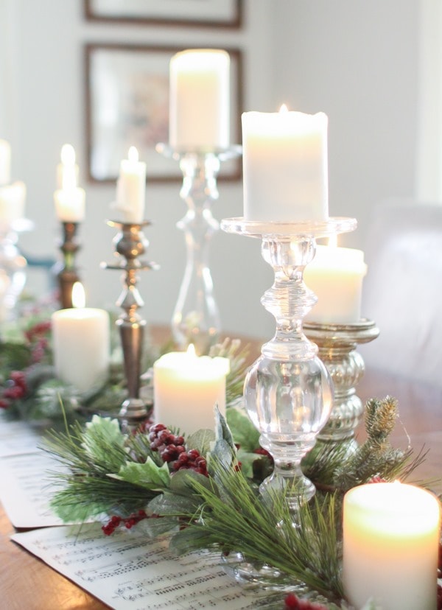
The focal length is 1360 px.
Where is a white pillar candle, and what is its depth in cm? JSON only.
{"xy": [284, 166], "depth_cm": 116.4}
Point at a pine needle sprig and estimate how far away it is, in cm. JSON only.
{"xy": [267, 533], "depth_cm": 113.5}
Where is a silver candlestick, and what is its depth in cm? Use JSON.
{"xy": [130, 314], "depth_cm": 157.6}
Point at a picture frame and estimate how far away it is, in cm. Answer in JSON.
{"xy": [141, 110], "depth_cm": 425.9}
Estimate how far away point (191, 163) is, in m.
2.05
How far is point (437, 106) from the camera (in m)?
3.39
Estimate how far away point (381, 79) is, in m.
3.58
